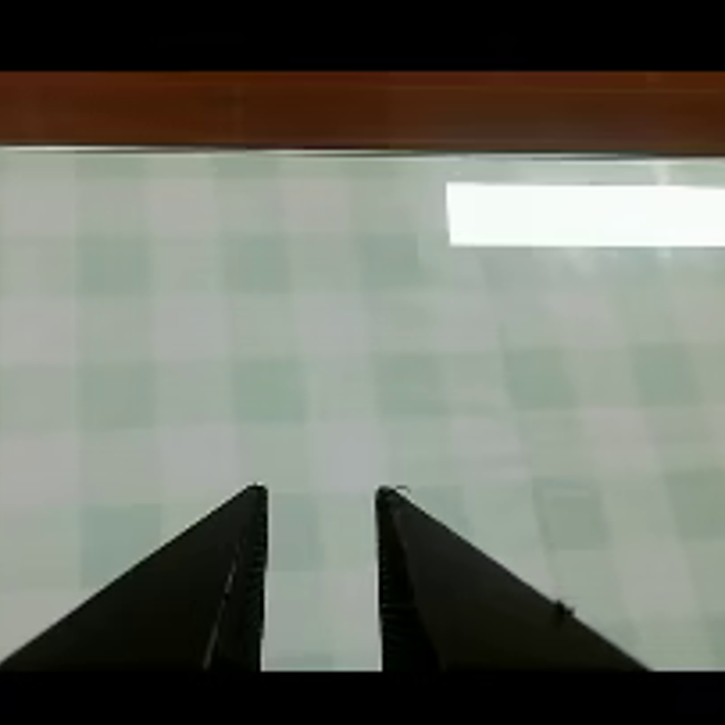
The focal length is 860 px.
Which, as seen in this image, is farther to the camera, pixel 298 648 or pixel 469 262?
pixel 469 262

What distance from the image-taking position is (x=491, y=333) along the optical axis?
495 millimetres

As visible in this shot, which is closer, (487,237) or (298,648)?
(298,648)

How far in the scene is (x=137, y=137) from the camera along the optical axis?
0.530 meters

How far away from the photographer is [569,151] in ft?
1.867

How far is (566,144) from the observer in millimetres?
572

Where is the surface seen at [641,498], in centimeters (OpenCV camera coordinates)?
(15.1, 7.4, 46.8)

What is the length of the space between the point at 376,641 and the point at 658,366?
235 millimetres

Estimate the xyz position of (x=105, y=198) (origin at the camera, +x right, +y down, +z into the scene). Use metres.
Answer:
(-0.147, -0.094, 0.487)

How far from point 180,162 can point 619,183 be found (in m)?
0.279

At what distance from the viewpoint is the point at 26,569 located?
15.37 inches

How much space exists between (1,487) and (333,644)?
17.6 cm

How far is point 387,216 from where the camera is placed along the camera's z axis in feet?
1.699

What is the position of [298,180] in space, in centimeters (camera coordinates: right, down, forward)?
(-3.9, -10.9, 51.6)

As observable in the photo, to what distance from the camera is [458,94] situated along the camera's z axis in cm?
55.1

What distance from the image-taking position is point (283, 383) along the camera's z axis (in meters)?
0.457

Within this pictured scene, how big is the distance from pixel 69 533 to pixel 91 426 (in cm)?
5.5

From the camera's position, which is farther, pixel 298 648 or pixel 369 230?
pixel 369 230

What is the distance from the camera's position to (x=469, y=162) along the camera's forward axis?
546 millimetres

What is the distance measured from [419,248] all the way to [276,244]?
85 millimetres

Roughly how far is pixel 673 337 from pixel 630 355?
0.033m
